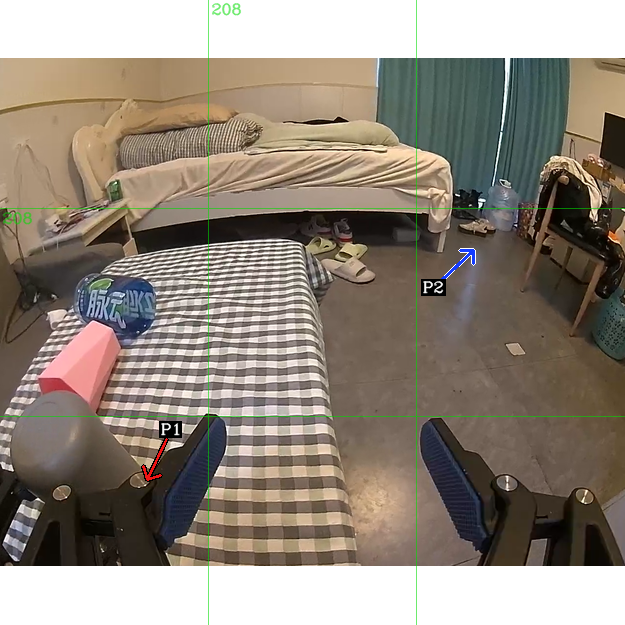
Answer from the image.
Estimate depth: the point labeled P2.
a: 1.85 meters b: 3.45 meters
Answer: a
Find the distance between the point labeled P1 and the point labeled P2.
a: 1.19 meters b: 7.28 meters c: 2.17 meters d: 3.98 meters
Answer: c
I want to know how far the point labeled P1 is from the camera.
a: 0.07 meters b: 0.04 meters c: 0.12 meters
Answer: a
